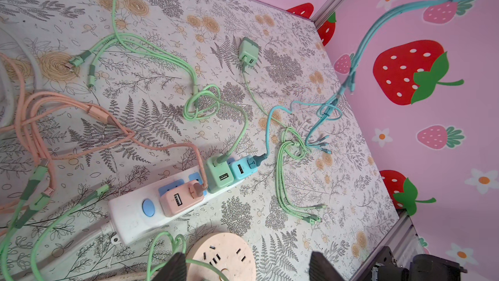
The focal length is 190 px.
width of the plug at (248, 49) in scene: 4.7 cm
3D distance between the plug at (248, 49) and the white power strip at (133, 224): 38.4 cm
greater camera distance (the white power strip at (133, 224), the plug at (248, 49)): the plug
